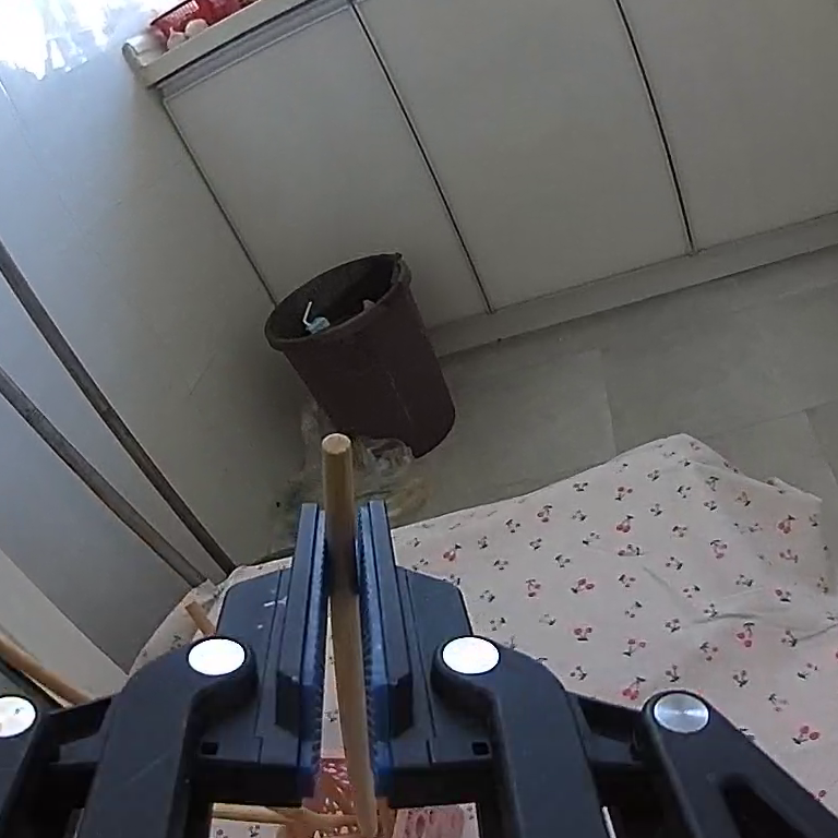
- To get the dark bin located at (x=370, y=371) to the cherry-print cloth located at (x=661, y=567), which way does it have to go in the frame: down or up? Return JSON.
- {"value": "down"}
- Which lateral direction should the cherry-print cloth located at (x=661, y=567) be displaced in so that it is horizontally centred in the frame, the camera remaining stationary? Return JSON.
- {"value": "left"}
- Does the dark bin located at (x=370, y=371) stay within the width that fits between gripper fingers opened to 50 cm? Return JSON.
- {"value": true}
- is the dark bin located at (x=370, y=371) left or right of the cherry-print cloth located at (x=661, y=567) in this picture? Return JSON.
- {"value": "left"}
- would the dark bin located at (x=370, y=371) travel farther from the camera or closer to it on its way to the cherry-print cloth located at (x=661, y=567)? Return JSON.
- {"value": "closer"}
